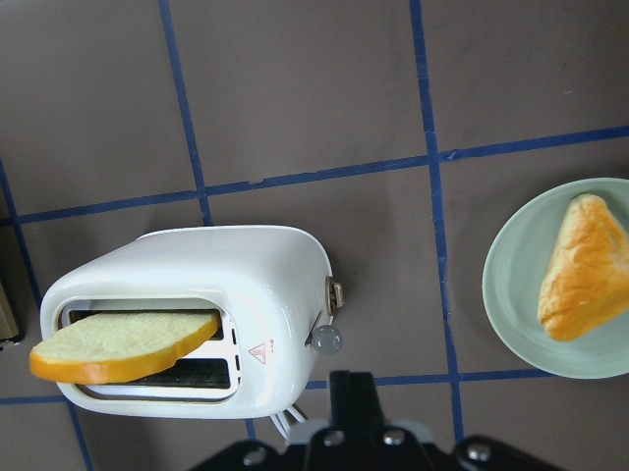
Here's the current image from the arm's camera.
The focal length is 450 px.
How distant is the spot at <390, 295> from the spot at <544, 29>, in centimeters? 29.0 centimeters
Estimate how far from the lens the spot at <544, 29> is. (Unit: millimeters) Approximately 403 millimeters.
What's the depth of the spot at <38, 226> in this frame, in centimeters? Looks like 53.5 centimeters.
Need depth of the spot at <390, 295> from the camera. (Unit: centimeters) Around 48.5 centimeters.
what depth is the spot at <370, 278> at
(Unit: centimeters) I'd estimate 48.4 centimeters.
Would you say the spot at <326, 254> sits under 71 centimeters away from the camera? yes
